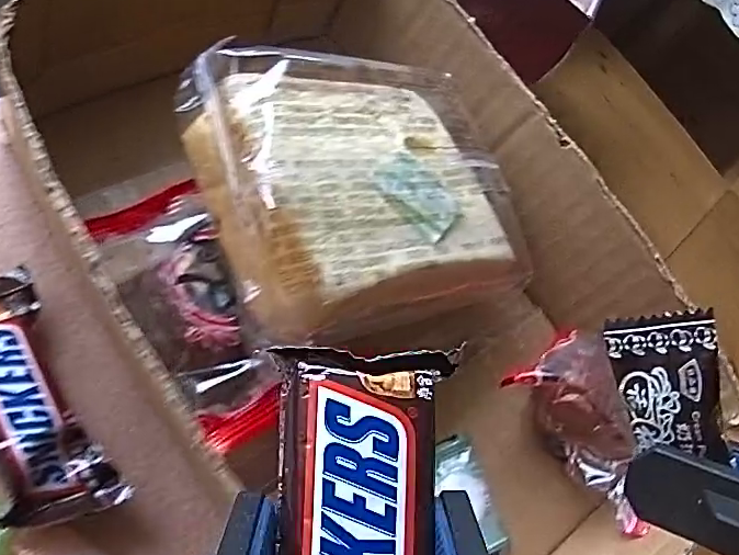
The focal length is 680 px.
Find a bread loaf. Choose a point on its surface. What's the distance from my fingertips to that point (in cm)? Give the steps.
Where the fingertips would meet: at (350, 513), depth ≈ 13.1 cm
Bread loaf: at (355, 219), depth ≈ 19.0 cm
Ahead = object depth - fingertip depth = 19.0 - 13.1 = 5.9 cm
Right of the fingertips ≈ 0.1 cm
Down from the fingertips ≈ -6.8 cm
Straight-line distance = sqrt(ahead^2 + right^2 + down^2) = sqrt(5.9^2 + 0.1^2 + (-6.8)^2) = 9.0 cm
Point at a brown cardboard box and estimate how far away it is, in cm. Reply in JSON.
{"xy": [93, 51], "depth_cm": 21.6}
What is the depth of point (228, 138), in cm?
18.2
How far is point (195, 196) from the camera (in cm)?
20.9
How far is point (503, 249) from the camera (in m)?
0.234
